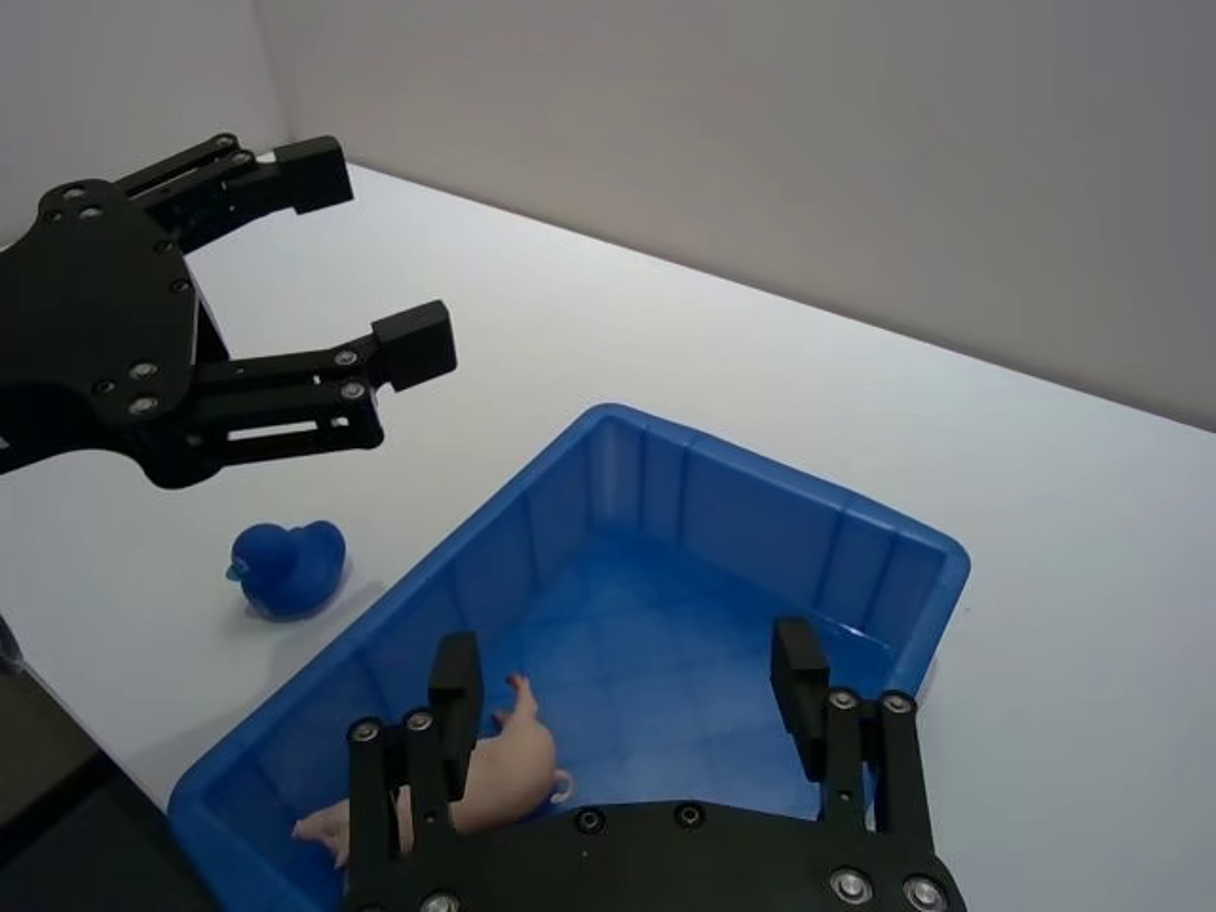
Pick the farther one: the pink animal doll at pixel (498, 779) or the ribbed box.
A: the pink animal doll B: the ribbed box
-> B
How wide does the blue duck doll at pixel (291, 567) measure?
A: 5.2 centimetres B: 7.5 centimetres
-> A
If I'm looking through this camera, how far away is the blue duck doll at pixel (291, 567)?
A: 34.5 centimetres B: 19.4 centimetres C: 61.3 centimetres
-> A
